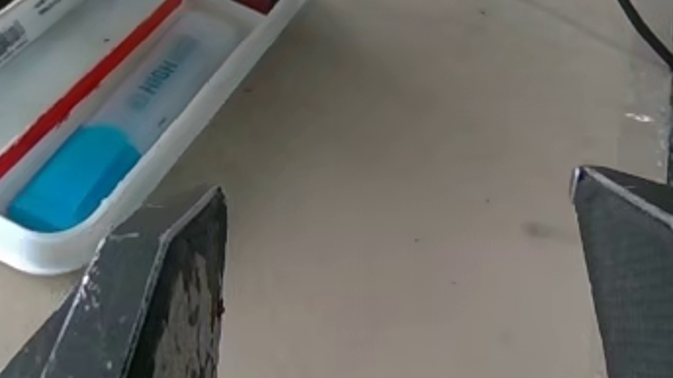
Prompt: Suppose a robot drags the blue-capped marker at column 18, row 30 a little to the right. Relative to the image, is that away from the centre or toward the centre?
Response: toward the centre

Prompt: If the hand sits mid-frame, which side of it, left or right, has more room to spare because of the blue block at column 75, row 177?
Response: right

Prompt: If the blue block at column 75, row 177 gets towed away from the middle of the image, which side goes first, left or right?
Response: left

